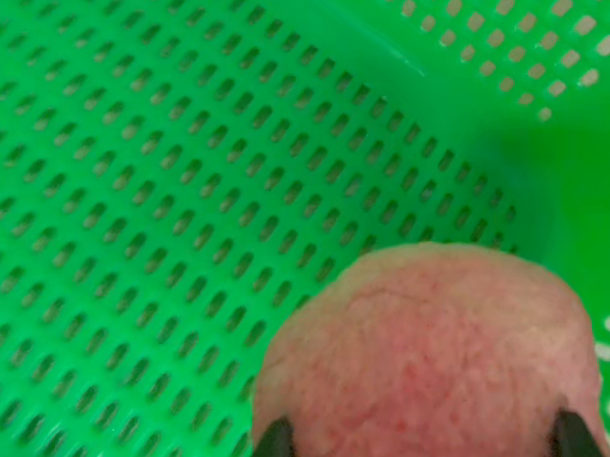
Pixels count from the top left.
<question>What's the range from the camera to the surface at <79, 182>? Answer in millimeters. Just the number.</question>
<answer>174</answer>
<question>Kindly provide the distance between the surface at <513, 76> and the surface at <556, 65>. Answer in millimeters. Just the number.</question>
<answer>15</answer>
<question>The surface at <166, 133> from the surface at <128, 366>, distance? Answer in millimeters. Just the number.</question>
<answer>59</answer>
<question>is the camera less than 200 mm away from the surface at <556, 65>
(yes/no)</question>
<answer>yes</answer>
